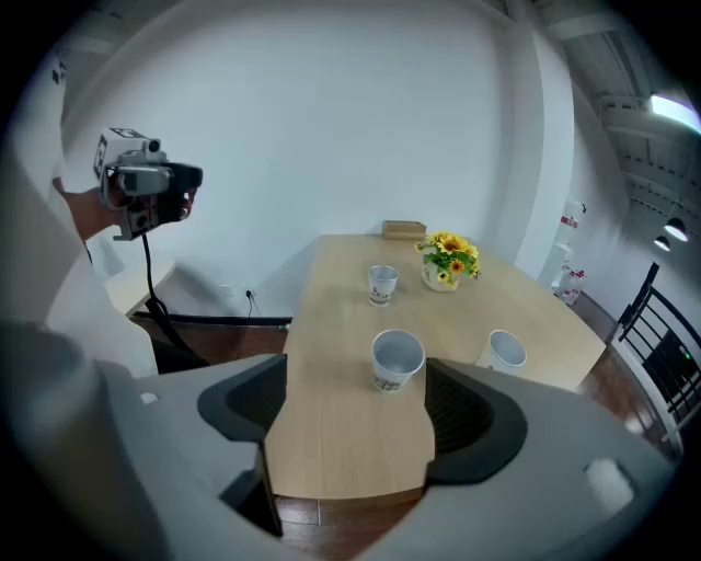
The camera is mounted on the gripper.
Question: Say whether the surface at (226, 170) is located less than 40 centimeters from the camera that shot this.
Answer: No

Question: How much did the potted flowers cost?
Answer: The photo can't tell us what the flowers cost.

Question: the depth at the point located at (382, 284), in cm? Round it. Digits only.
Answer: 38

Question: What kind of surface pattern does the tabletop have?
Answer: Light wood grain

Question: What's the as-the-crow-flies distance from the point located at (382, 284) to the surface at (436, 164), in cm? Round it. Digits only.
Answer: 87

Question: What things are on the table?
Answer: Three cups, a pot of flowers and a small box

